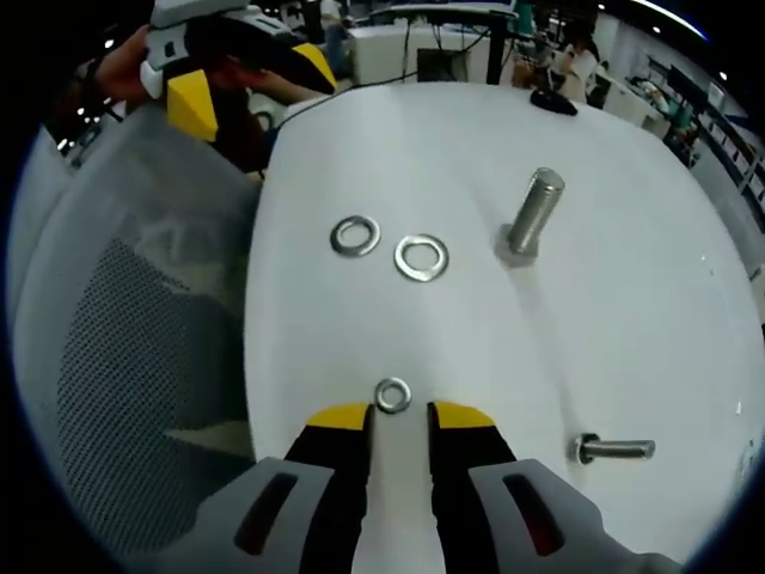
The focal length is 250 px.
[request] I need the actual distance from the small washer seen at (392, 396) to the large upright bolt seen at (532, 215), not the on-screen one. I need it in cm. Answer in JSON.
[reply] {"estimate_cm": 12.6}
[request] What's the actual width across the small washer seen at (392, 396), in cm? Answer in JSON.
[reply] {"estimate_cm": 2.0}
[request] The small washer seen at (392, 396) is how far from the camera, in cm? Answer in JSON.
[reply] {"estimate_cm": 12.6}
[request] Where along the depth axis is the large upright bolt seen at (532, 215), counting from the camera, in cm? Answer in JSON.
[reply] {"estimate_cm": 12.4}
